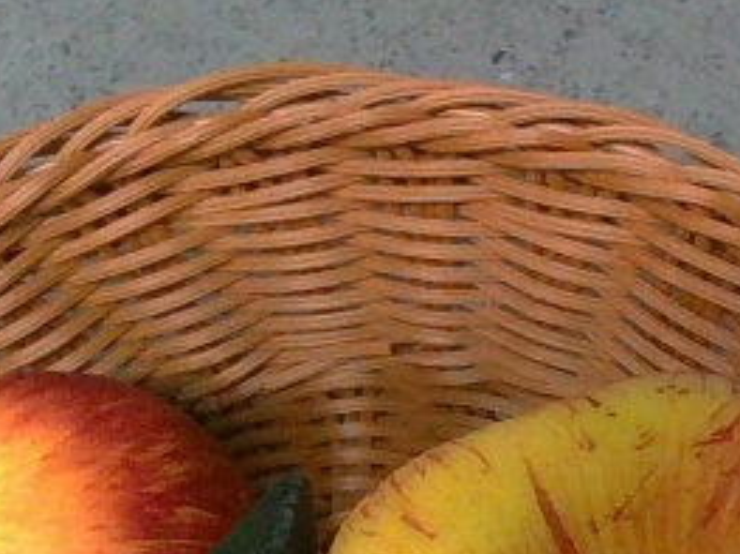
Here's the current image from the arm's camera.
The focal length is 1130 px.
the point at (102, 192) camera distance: 20 cm
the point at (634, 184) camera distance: 18 cm
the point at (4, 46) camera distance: 30 cm
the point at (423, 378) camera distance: 23 cm
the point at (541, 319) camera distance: 21 cm
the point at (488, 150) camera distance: 19 cm
